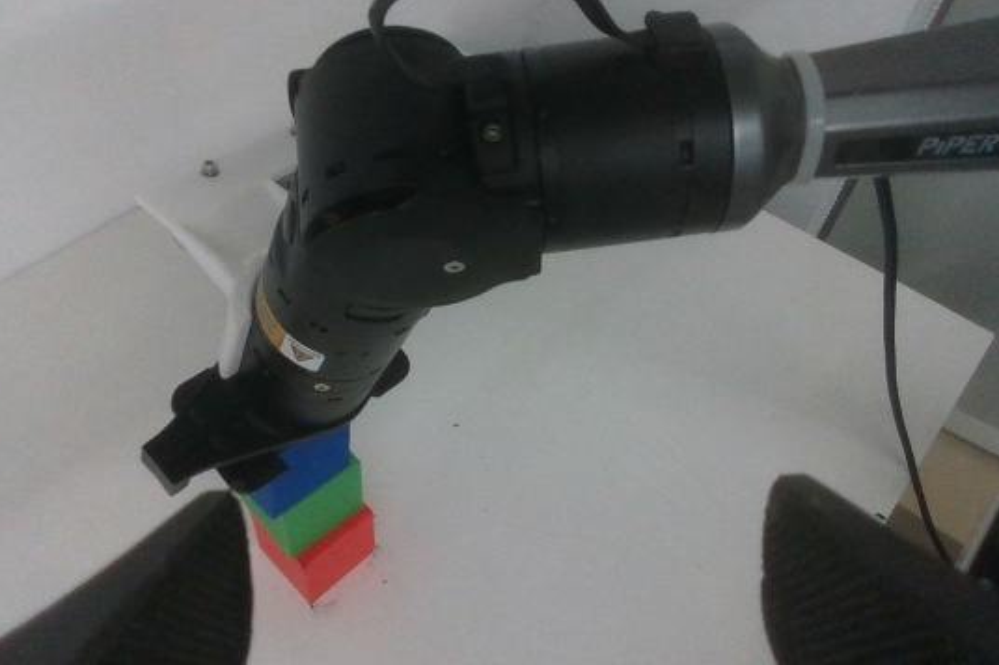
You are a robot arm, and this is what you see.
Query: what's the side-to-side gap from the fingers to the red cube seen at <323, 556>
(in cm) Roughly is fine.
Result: Left: 9 cm.
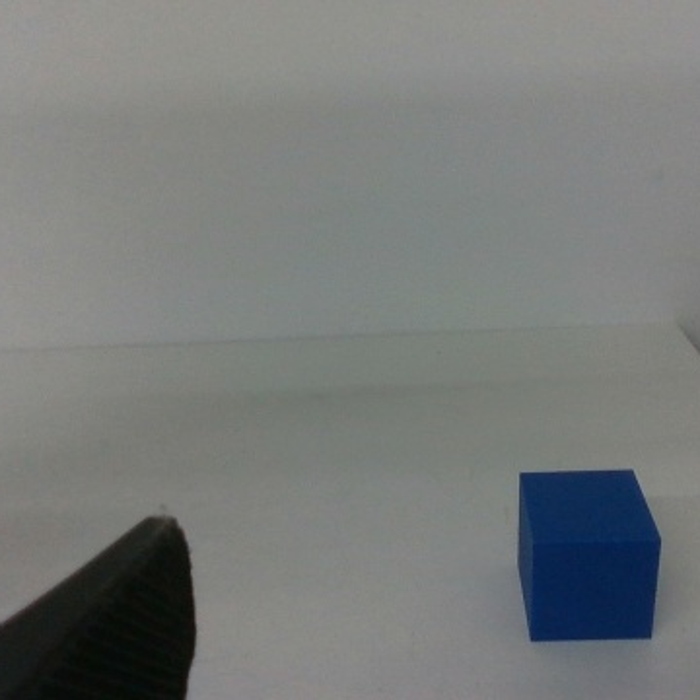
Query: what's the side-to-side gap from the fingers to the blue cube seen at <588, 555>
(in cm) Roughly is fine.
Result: Right: 6 cm.
